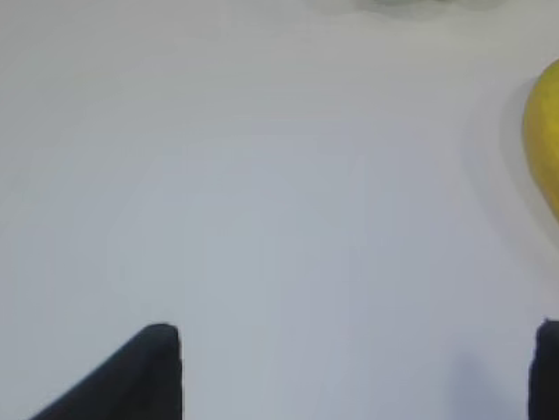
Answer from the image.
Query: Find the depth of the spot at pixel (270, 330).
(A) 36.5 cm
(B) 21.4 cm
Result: A
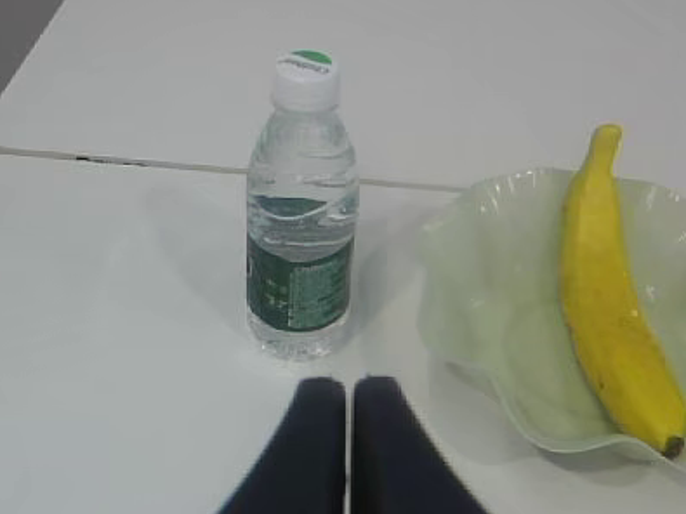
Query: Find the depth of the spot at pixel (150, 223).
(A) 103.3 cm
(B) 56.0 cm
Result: B
